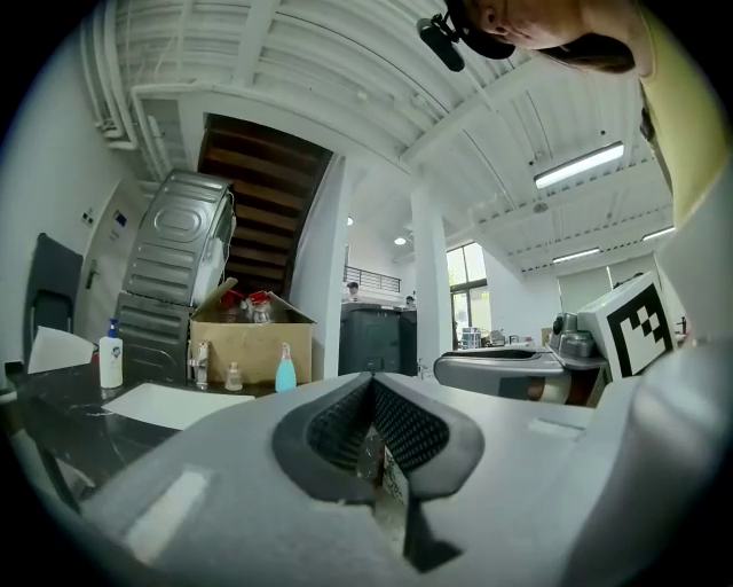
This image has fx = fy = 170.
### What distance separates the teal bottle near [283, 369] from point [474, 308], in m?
~6.672 metres

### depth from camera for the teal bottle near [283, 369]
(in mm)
Close to 596 millimetres.

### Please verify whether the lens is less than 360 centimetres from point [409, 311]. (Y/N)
Y

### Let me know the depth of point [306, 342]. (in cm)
74.6 centimetres from the camera.

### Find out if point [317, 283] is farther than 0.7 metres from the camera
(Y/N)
Y

